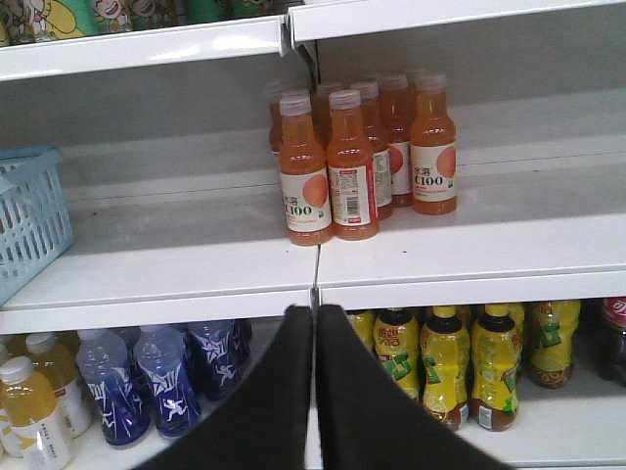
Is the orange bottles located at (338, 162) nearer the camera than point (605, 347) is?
yes
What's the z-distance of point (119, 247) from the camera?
0.740 m
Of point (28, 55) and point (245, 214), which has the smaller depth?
point (28, 55)
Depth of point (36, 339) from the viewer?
0.738 m
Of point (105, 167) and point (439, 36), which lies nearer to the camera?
point (439, 36)
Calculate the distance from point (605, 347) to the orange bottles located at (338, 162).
0.522 m
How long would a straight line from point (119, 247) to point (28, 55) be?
0.336 m
